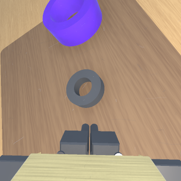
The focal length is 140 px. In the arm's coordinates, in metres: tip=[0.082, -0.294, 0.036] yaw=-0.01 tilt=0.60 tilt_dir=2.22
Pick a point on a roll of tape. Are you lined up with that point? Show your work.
Roll of tape: pixel (76, 85)
Where the gripper would land if it went straight down: (108, 135)
Error right in the image ≈ -0.051 m
Error up in the image ≈ 0.082 m
Image right, in the arm's axes = (cos(yaw), sin(yaw)) = (cos(-0.01), sin(-0.01)) = (1.000, -0.010)
Image up, in the arm's axes = (-sin(yaw), cos(yaw)) = (0.010, 1.000)
Move = error right · image right + error up · image up = -0.051 · (1.000, -0.010) + 0.082 · (0.010, 1.000) = (-0.050, 0.083) m
New position = tip + move = (0.082, -0.294) + (-0.050, 0.083) = (0.032, -0.211) m
Distance to move = √((-0.050)² + 0.083²) = 0.097 m
Lined up (within 0.02 m)? 0.097 ≥ 0.02, so no
